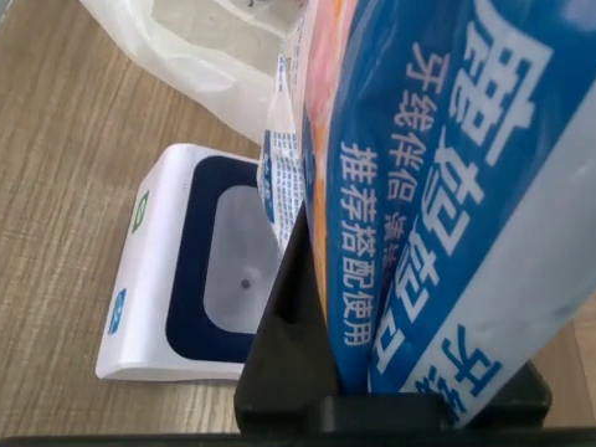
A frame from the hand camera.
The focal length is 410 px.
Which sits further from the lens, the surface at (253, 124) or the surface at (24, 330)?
The surface at (253, 124)

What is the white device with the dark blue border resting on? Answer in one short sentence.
It is resting on a surface with a wood-grain look.

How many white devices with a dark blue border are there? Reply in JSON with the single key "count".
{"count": 1}

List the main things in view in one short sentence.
There is a blue packet with white Chinese writing, a black gripper, a white and dark blue device, a pale translucent plastic bag and a wood-grain surface.

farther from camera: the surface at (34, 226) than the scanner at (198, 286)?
Yes

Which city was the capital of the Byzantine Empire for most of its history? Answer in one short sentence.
Constantinople was its capital for most of its history.

